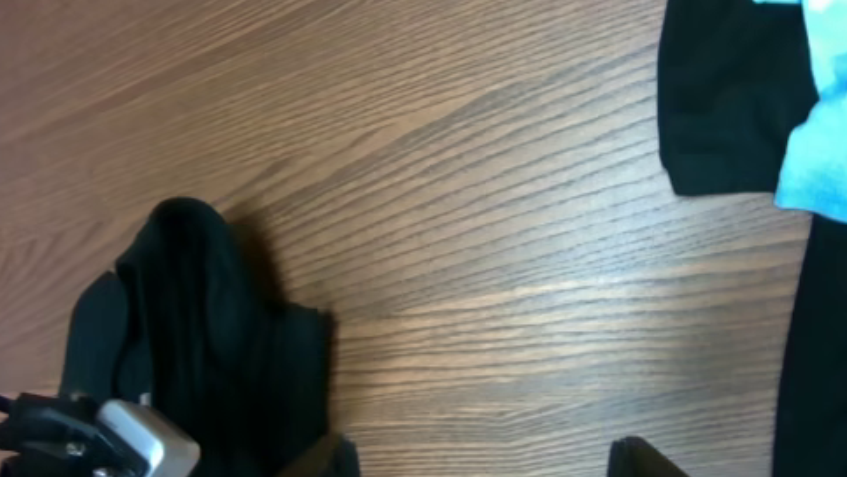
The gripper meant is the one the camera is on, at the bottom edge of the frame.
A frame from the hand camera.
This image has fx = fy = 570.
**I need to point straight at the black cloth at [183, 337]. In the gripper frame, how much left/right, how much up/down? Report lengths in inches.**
Left 7.5 inches and down 4.9 inches.

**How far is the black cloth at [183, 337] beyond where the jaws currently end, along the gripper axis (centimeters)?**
23.2 centimeters.

